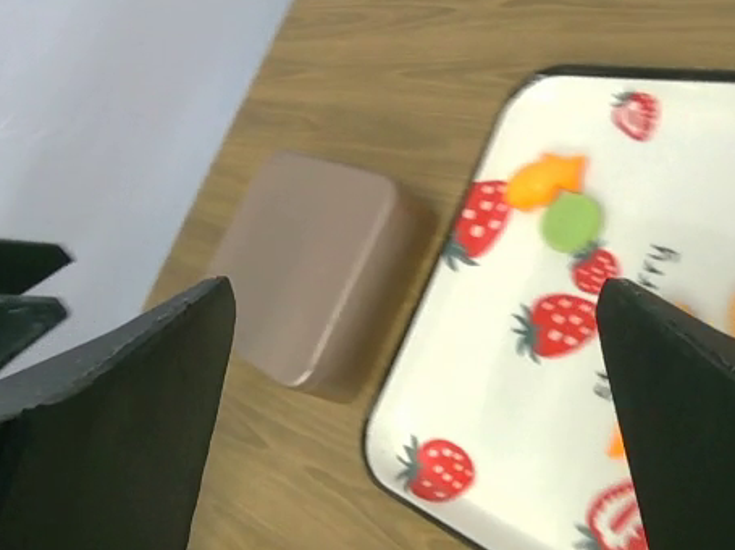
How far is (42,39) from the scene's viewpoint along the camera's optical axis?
700 millimetres

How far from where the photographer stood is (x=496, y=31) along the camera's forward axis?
62.4 centimetres

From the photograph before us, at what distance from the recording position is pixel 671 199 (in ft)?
1.408

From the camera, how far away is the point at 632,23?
0.523 meters

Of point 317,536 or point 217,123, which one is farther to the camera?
point 217,123

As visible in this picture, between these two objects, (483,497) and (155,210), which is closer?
(483,497)

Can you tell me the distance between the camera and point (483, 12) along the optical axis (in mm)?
649

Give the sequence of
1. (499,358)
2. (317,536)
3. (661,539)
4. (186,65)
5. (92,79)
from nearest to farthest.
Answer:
1. (661,539)
2. (499,358)
3. (317,536)
4. (92,79)
5. (186,65)

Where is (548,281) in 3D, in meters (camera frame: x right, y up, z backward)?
(0.134, -0.005, -0.460)

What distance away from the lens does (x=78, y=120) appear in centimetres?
73.9

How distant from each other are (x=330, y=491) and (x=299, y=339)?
0.125 m

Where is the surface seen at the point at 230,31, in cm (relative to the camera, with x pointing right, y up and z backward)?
(-17.7, 31.6, -84.0)

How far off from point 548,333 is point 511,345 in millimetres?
30

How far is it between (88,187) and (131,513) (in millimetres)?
732

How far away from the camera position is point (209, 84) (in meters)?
0.835

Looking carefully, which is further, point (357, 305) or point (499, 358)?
point (357, 305)

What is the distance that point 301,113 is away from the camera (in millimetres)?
781

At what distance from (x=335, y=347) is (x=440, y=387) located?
8.8 cm

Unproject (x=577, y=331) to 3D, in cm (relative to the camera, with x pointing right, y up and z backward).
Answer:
(14.6, -3.9, -43.0)

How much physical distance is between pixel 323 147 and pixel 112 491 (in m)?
0.651

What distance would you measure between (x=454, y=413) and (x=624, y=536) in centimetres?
14.8

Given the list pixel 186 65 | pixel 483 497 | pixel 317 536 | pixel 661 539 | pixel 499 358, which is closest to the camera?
pixel 661 539

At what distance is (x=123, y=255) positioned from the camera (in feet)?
2.633
